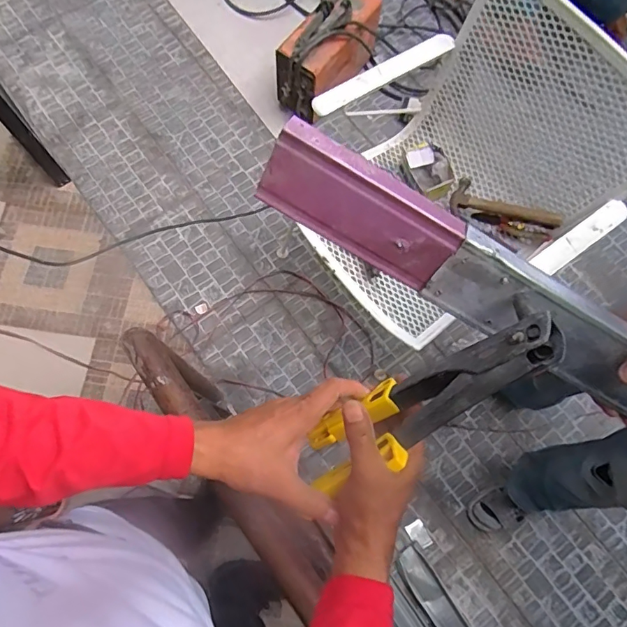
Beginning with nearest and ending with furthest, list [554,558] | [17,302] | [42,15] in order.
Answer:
[554,558]
[17,302]
[42,15]

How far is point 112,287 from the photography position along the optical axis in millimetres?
1550

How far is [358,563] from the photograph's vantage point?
35.2 centimetres

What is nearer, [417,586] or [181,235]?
[417,586]

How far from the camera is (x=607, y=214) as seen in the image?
39.93 inches

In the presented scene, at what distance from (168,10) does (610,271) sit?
2005 millimetres

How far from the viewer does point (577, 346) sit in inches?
17.01

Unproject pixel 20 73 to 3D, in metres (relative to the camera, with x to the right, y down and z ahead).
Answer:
(-1.162, -0.952, 1.874)

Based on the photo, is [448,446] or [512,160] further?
[448,446]

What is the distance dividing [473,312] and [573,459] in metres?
0.770

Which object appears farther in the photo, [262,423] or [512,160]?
[512,160]

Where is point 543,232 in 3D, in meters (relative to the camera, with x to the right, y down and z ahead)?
(0.576, -0.204, 1.182)

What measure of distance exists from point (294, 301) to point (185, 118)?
850 mm

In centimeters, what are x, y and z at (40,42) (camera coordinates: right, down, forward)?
(-108.1, -107.5, 187.2)

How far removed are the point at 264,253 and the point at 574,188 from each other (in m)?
0.936

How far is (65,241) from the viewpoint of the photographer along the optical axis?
5.366 feet

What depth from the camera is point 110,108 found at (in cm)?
180.7

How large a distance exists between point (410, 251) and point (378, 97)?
1.560 m

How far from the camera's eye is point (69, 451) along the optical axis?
348 mm

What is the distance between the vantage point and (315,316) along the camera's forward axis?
1.529 meters

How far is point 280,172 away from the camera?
0.412 metres

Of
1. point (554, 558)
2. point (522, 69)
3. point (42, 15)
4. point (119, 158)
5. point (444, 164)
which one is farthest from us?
point (42, 15)

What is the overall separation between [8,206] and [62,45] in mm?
744
